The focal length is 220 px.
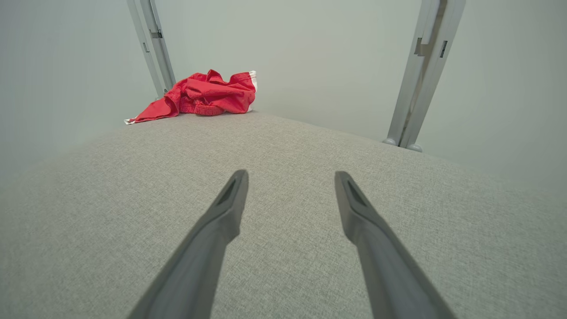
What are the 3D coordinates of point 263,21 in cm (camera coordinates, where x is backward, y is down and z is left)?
(-66.5, -42.3, 6.2)

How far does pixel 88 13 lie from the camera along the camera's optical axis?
673 millimetres

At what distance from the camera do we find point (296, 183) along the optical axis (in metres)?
0.27

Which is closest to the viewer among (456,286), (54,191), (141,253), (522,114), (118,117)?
(456,286)

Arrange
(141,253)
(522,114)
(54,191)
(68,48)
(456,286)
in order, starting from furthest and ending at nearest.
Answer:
(68,48)
(522,114)
(54,191)
(141,253)
(456,286)

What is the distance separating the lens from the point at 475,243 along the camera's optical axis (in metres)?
0.19

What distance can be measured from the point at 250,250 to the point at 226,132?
0.24m

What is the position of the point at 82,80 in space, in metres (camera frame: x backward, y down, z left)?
(-0.713, -0.267, 0.686)

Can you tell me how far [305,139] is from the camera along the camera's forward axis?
36.5cm

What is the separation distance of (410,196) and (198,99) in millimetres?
426

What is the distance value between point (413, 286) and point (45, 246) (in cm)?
33.4

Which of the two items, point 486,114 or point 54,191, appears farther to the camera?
point 486,114

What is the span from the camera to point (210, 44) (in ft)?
2.68

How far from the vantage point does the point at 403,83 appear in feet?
1.80

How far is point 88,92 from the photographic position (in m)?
0.74

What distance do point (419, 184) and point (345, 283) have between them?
6.45 inches

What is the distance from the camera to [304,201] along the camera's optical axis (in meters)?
0.24

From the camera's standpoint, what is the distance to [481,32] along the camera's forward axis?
425 mm

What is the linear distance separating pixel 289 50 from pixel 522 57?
54.1 cm

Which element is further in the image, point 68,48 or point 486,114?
point 68,48

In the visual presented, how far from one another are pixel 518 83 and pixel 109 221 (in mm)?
744

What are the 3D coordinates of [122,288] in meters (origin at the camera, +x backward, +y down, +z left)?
(-0.179, 0.110, 0.137)

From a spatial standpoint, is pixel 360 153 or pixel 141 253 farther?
pixel 360 153
